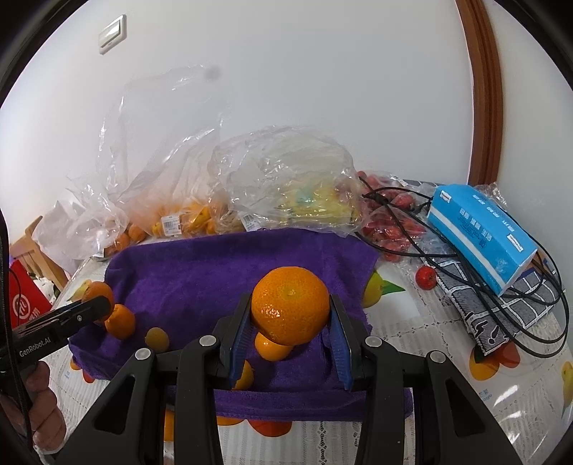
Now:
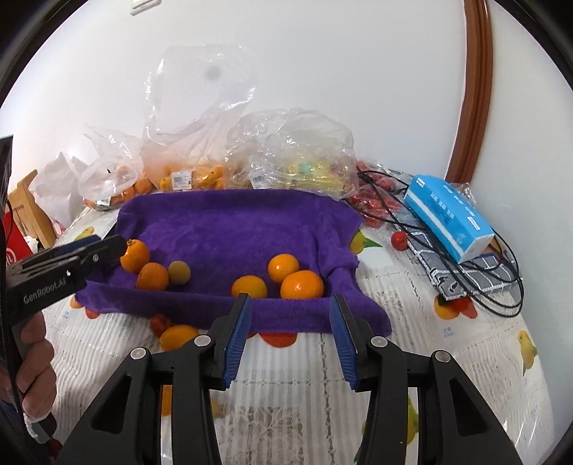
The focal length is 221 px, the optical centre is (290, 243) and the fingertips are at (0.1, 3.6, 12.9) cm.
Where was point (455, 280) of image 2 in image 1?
[496, 323]
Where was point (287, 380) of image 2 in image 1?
out of view
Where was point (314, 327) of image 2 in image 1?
[315, 415]
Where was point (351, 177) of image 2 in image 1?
[357, 205]
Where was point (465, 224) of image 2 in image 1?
[505, 246]
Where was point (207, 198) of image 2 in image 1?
[195, 247]
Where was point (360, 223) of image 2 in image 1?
[375, 260]
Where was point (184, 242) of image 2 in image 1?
[172, 302]
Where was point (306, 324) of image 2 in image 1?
[305, 412]
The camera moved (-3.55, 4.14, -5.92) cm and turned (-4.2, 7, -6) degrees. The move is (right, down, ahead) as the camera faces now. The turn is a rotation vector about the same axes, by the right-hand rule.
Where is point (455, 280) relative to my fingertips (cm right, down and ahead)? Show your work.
Same point in image 1: (496, 323)
Lens distortion: too large to triangulate
Depth ≈ 22.5 cm
Right of the camera ≈ 21.4 cm
Down from the camera ≈ 4.8 cm
Offset = (right, down, depth) - fingertips = (21.4, 4.8, 22.5) - (0.1, 3.6, 12.9) = (21.3, 1.2, 9.6) cm
Would closing now pinch that exact spot? no
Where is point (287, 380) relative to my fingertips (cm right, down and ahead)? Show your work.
Same point in image 1: out of view, so can't triangulate
Depth ≈ 16.5 cm
Right of the camera ≈ -0.3 cm
Down from the camera ≈ 11.8 cm
Offset = (right, down, depth) - fingertips = (-0.3, 11.8, 16.5) - (0.1, 3.6, 12.9) = (-0.4, 8.2, 3.6) cm
Would closing now pinch that exact spot? no
